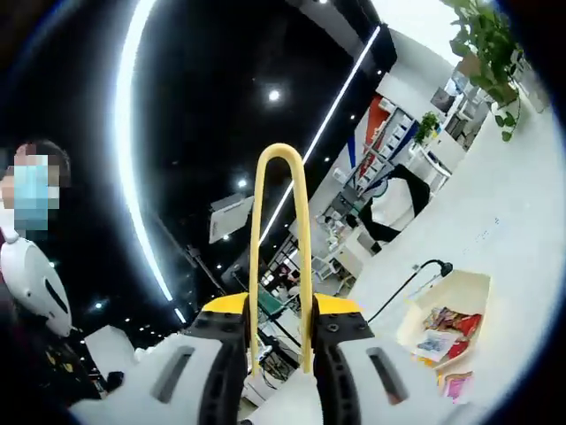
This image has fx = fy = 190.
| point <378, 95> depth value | 3.67 m. |
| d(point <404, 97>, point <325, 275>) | 4.53 m. |
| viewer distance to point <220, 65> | 1.58 m. |
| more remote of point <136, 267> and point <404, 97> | Point <404, 97>. |
